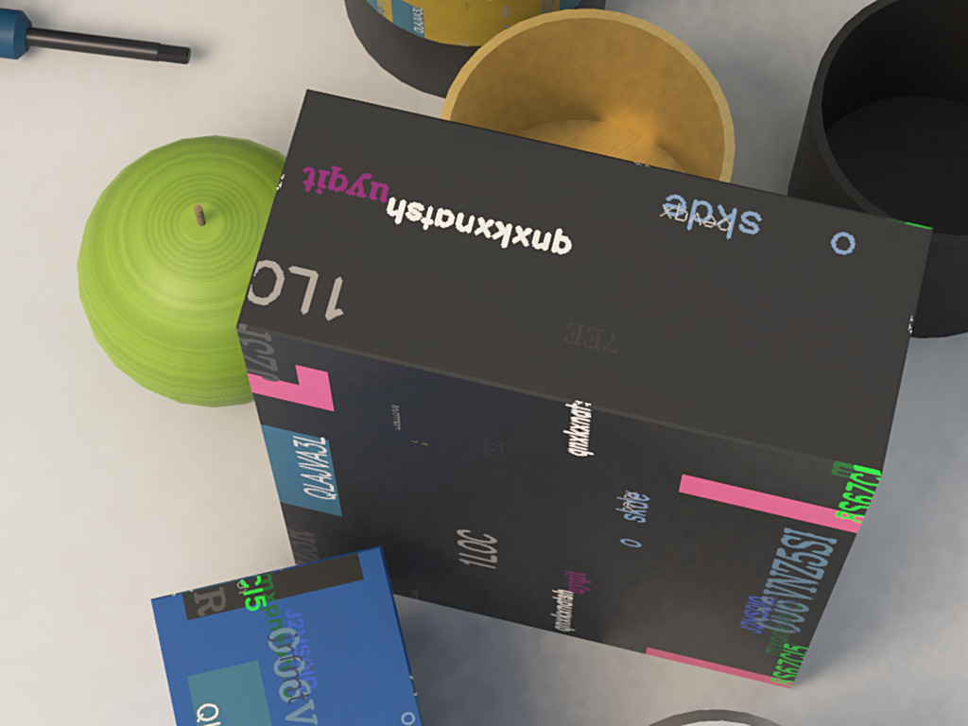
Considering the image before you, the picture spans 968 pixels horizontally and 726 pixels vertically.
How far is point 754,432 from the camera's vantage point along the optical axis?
0.64m

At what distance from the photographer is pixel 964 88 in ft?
2.89

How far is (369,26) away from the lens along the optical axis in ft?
2.89

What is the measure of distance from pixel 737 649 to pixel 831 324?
0.601ft

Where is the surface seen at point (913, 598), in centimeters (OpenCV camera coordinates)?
(13.1, 7.2, 83.8)

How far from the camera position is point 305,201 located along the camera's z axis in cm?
65.5

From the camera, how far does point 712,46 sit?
35.57 inches

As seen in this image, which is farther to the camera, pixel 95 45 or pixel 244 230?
pixel 95 45

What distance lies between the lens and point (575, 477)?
0.69 meters

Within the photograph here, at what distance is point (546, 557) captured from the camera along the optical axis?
0.76m

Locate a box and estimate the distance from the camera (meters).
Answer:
(575, 382), 0.639 meters

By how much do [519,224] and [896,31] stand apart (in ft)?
0.77

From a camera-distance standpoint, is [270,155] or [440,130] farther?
[270,155]

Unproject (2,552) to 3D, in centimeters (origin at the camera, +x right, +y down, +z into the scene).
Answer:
(-14.8, 5.8, 84.5)

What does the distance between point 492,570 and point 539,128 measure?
0.17 m

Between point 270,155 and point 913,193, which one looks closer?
point 270,155

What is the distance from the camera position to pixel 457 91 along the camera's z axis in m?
0.81

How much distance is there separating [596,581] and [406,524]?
5.6cm
